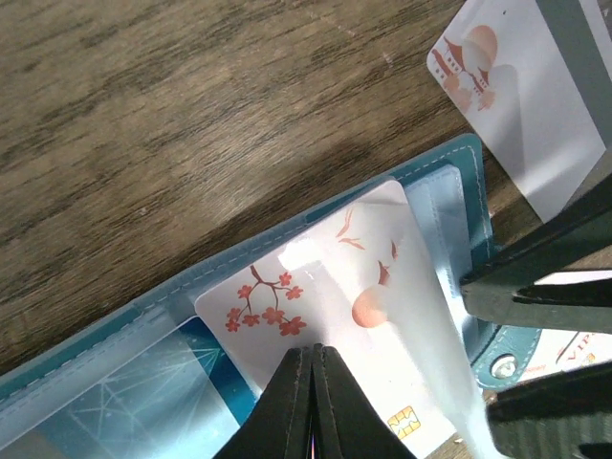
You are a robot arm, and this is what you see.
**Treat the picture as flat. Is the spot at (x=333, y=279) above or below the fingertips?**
above

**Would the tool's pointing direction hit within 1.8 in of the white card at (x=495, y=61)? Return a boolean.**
false

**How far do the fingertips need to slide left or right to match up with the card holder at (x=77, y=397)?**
left 1.9 in

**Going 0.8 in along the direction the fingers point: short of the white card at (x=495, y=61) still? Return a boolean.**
true

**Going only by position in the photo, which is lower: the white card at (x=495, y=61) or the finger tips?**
the finger tips

